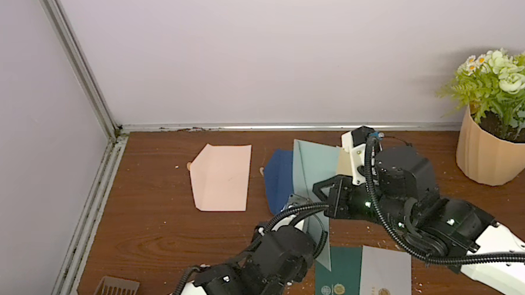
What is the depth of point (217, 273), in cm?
57.5
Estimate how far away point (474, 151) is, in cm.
103.1
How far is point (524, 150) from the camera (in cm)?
99.9
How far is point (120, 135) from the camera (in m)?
1.262
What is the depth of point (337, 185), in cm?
63.6
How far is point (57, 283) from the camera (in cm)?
99.5
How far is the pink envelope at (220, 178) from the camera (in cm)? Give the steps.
Edge pixels: (191, 178), (249, 178)
Real size ≈ 15.4 cm
Apparent size = 249 - 191 = 58 px
Focal length ≈ 430 px
Depth = focal length × real size / apparent size = 430 × 15.4 / 58 = 114.2 cm
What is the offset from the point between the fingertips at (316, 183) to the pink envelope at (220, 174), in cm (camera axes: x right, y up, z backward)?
-23.0, 0.7, -39.5
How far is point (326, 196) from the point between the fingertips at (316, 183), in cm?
4.3
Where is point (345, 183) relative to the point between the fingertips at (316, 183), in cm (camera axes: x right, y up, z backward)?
3.6, 0.4, 10.2
